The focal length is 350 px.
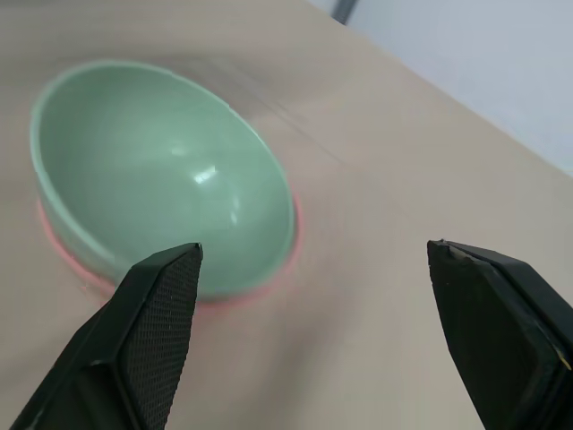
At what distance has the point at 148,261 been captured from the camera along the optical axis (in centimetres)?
8.1

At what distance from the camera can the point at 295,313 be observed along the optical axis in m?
0.234

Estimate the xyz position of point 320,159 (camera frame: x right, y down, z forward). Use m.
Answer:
(0.040, -0.058, 0.370)

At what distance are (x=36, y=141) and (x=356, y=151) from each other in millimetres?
325

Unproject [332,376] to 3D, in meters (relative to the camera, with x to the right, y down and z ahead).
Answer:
(0.031, 0.100, 0.217)

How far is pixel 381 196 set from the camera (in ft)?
1.213

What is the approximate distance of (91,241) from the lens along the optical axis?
0.152 m

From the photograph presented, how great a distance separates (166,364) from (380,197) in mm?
324

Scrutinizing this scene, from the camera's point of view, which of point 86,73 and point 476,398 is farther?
point 86,73

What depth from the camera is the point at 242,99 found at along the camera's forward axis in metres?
0.384

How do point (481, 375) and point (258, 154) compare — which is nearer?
point (481, 375)

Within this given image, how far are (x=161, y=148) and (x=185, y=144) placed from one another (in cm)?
1.6

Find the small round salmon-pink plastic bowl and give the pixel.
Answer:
(286, 258)

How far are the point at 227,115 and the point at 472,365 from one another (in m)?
0.211

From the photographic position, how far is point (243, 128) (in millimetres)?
247

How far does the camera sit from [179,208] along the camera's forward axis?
0.755ft

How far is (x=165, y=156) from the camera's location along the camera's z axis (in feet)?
0.774

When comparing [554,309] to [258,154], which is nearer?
[554,309]
